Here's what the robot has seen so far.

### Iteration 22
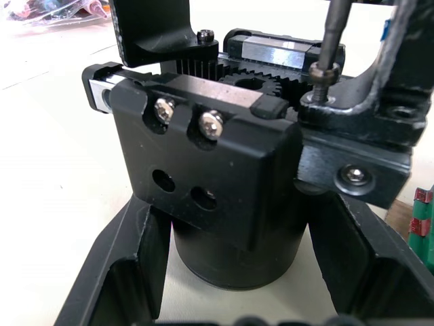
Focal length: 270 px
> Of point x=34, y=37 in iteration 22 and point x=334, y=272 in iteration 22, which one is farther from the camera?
point x=34, y=37 in iteration 22

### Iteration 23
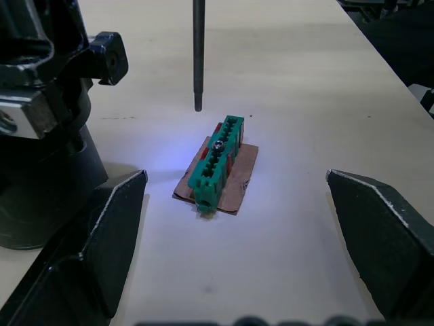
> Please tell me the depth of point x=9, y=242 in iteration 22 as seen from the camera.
4.0 in
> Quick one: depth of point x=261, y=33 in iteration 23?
10.4 in
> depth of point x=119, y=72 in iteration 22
2.6 in
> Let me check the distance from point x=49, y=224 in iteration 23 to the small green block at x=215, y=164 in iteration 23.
2.4 in
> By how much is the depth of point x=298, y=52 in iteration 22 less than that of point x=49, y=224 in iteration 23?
0.8 in
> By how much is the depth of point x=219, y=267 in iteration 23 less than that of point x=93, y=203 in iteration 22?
1.0 in
